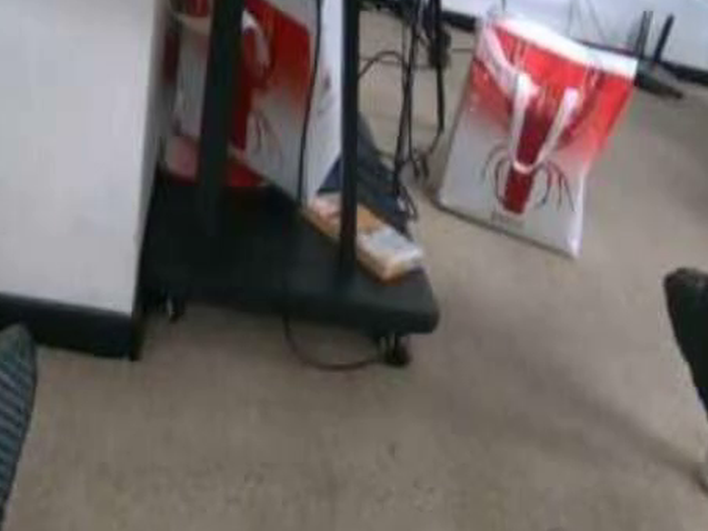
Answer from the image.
Q1. does the spot at pixel 27,525 sit further than 400 mm away from the lens
Return a boolean.
A1. true

Q2. In this picture, how far from the camera is the spot at pixel 356,398?
A2. approximately 1002 mm

Q3. Find out if the spot at pixel 248,129 is farther than 500 mm from the camera
Return a boolean.
A3. true

